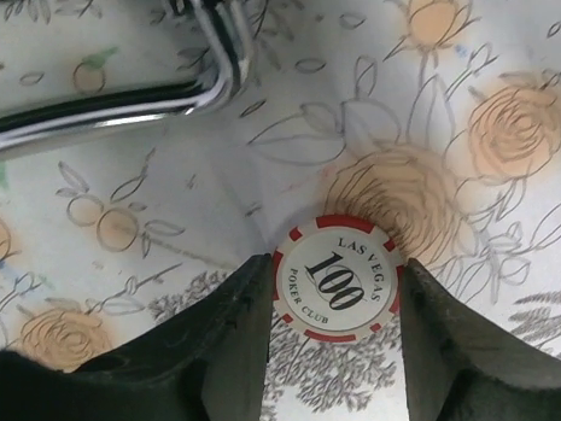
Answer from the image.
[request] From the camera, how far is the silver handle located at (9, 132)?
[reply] roughly 0.136 m
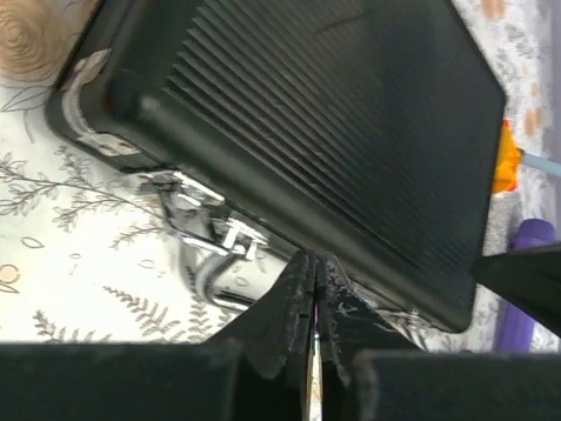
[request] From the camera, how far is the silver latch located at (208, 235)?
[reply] roughly 0.239 m
